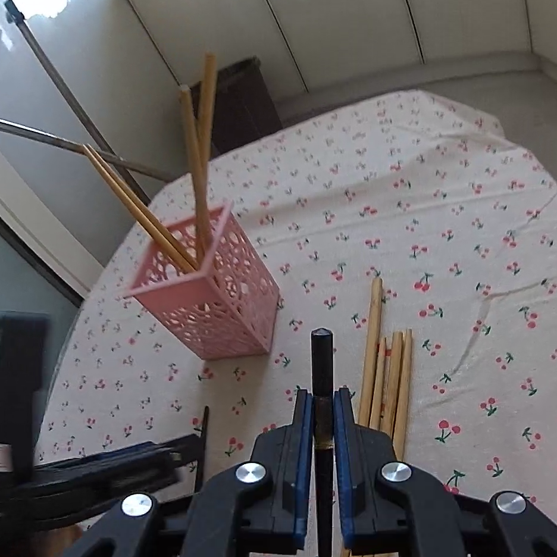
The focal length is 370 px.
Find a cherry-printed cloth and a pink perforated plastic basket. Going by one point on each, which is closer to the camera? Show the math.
Cherry-printed cloth: at (543, 390), depth ≈ 20.1 cm
Pink perforated plastic basket: at (218, 309), depth ≈ 24.8 cm
Compare the depths: 20.1 < 24.8
Closer to the camera: cherry-printed cloth
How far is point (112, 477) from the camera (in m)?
0.14
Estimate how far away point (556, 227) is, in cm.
26.4
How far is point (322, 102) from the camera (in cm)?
111.5
